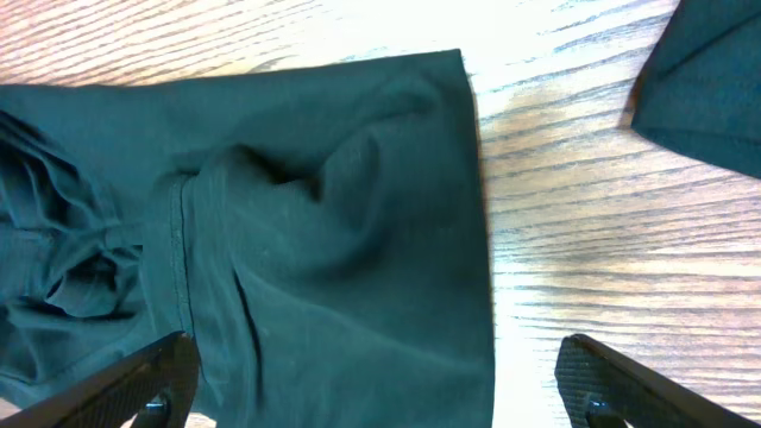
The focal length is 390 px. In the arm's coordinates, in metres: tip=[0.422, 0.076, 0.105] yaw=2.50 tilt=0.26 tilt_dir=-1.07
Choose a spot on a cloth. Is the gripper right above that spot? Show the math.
Cloth: at (244, 209)
Going straight down, the gripper lands at: (426, 222)
Gap right in the image: about -0.086 m
Gap up in the image: about 0.005 m
Image right, in the arm's axes = (cos(yaw), sin(yaw)) = (cos(2.50), sin(2.50)) = (-0.801, 0.598)
Image up, in the arm's axes = (-sin(yaw), cos(yaw)) = (-0.598, -0.801)
Move = gap right * image right + gap up * image up = -0.086 * (-0.801, 0.598) + 0.005 * (-0.598, -0.801) = (0.066, -0.055) m
Target = tip + move = (0.422, 0.076) + (0.066, -0.055) = (0.488, 0.021) m
Distance to move = sqrt(0.066^2 + (-0.055)^2) = 0.086 m
Lined up (within 0.02 m)? 0.086 >= 0.02, so no
